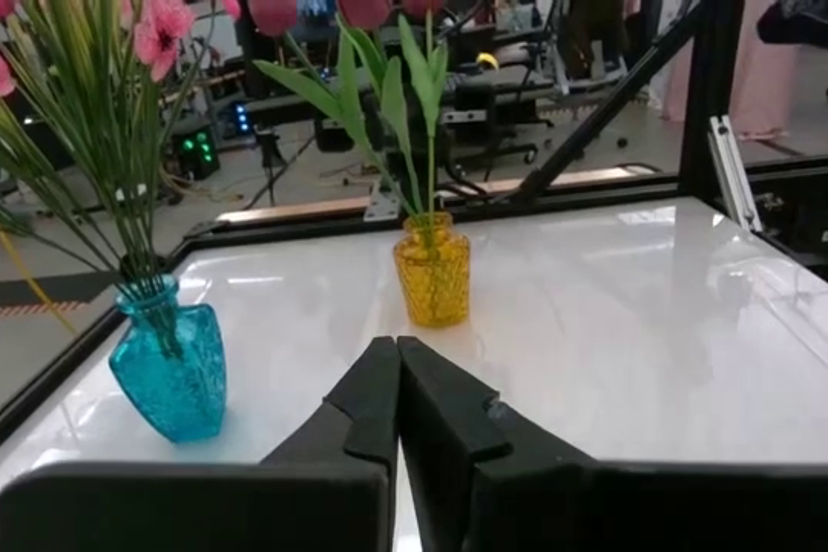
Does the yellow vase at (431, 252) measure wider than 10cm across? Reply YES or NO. NO
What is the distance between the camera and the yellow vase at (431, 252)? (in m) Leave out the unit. 0.466
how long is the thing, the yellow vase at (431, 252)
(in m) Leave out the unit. 0.103
